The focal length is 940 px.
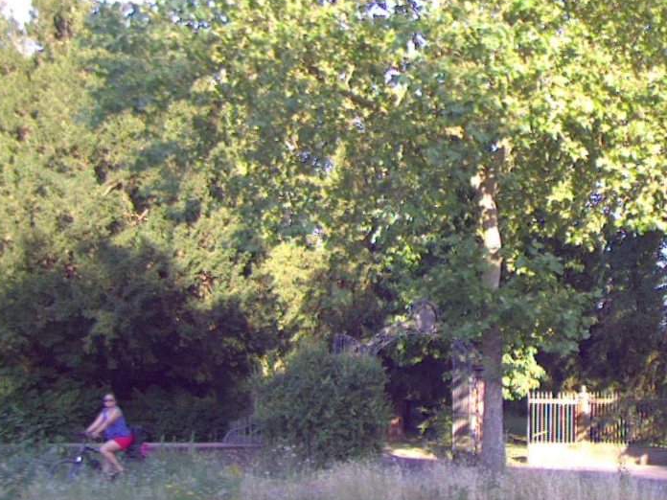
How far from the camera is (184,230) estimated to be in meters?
29.0

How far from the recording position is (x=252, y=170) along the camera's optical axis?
569 inches

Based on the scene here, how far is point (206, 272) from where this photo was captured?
30.1m

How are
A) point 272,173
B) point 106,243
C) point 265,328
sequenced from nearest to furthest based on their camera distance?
point 272,173 < point 106,243 < point 265,328

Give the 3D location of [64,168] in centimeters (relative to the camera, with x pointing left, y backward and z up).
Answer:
(836, -3089, 237)

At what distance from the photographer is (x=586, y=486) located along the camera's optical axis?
47.5 ft

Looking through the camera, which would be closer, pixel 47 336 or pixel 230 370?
pixel 47 336

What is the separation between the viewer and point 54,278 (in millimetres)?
27767

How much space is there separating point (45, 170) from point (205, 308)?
7507mm

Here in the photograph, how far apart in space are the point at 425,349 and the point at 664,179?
33.8 m

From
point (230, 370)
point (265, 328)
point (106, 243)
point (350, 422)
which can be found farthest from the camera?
point (230, 370)

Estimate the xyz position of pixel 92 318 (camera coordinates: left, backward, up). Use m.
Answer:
(6.84, -27.46, -1.94)

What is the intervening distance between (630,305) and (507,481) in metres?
31.0

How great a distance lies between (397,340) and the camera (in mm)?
38327

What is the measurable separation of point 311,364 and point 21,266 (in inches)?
380

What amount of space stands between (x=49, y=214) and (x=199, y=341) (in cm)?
740

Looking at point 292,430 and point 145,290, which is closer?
point 292,430

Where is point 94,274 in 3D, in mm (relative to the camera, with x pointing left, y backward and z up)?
(6687, -27261, -727)

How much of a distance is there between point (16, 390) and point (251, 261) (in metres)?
9.30

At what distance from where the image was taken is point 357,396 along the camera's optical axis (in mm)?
23844

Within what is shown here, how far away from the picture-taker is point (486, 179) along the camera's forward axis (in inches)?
627

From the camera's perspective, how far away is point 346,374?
24010 mm

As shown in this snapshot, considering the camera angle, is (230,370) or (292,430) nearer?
(292,430)
